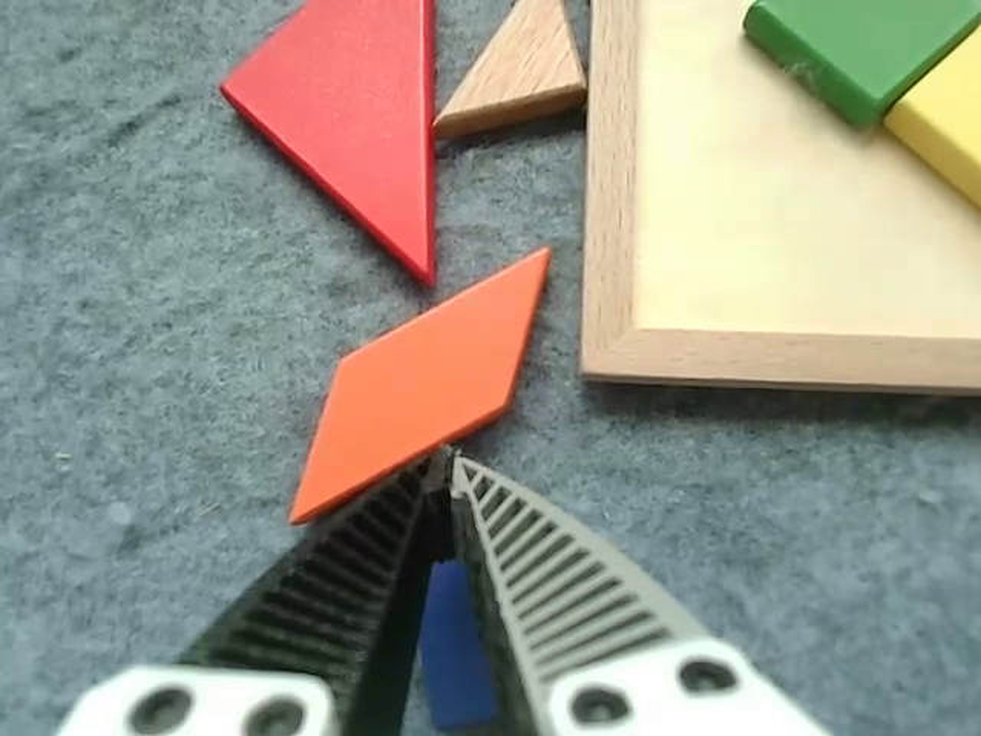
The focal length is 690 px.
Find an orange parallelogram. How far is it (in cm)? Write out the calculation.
Pixel: (423, 384)
Endpoints: (390, 331), (450, 440)
Span in pixels = √((450 − 390)² + (440 − 331)²) = 124 px
Physical span ≈ 2.6 cm
Distance from the camera = focal length × physical span / span in pixels = 690 × 2.6 / 124 = 14.5 cm
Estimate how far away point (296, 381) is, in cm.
15.0
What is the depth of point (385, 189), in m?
0.147
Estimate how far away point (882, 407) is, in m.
0.137
